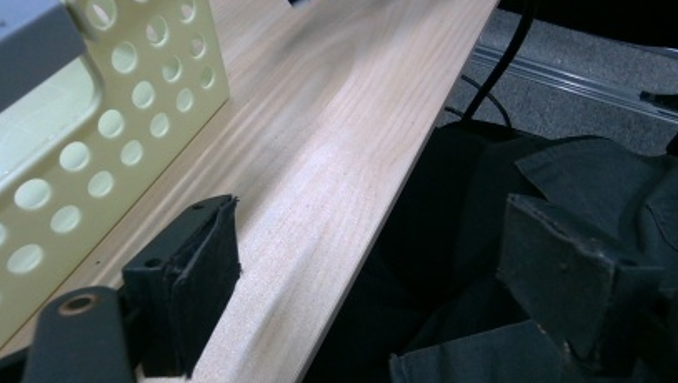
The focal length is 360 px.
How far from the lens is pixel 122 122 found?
4.78 inches

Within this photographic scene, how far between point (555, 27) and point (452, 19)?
4.343ft

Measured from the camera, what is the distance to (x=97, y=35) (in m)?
0.092

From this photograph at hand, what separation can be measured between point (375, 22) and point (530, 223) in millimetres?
174

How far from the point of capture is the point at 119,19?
10.3 centimetres

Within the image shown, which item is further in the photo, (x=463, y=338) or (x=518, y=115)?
(x=518, y=115)

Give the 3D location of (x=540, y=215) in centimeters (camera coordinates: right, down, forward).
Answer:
(4.5, 0.5, 7.9)

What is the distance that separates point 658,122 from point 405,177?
1259 millimetres

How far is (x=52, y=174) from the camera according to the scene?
0.345ft

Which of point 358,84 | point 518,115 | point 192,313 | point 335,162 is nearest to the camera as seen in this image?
point 192,313

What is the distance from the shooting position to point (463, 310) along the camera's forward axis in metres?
0.235

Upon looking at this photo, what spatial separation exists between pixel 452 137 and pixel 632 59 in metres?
1.278

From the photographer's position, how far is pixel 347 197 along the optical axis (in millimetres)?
150

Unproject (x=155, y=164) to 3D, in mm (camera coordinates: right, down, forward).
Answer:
(-74, -11, 145)

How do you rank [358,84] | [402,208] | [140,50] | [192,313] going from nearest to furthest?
[192,313] < [140,50] < [358,84] < [402,208]

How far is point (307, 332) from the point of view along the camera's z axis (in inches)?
4.79

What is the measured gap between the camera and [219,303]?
0.081 metres

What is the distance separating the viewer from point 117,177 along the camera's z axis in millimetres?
130

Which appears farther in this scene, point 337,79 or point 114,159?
point 337,79

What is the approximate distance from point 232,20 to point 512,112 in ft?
3.249

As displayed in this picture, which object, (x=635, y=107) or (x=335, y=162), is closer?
(x=335, y=162)

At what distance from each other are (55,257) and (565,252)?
147 mm

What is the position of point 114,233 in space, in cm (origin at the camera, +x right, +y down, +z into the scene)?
(-8.5, 1.6, 13.7)
